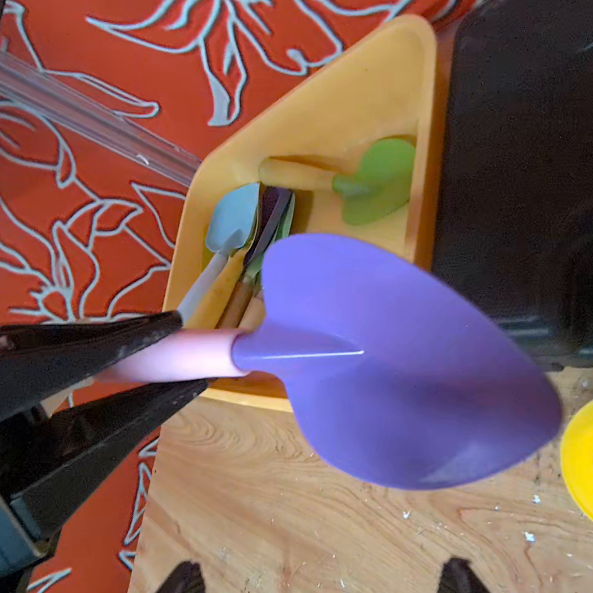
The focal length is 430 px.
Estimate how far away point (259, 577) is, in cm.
37.9
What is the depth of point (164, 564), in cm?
51.8
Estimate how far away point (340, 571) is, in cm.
31.1
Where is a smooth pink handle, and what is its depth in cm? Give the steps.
Pixel: (193, 354)
Endpoints: (173, 334), (176, 380)
Span in the image = √((176 − 173)² + (380 − 334)²) = 46 px
Actual span ≈ 1.8 cm
Distance from the camera = focal length × actual span / span in the image = 430 × 1.8 / 46 = 16.8 cm
